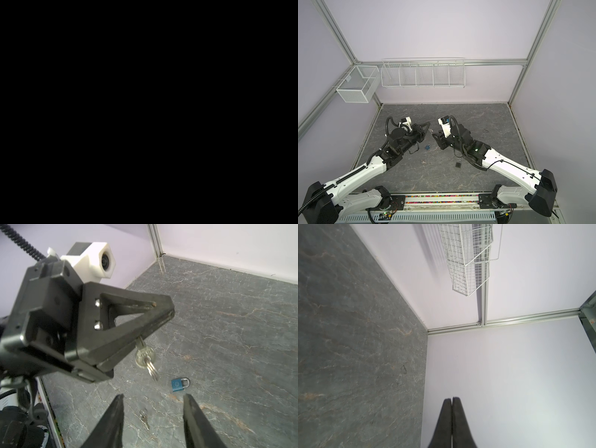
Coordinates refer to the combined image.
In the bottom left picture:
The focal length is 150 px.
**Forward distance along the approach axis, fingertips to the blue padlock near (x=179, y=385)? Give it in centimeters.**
19.2 centimeters

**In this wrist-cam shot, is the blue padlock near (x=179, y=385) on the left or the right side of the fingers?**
right

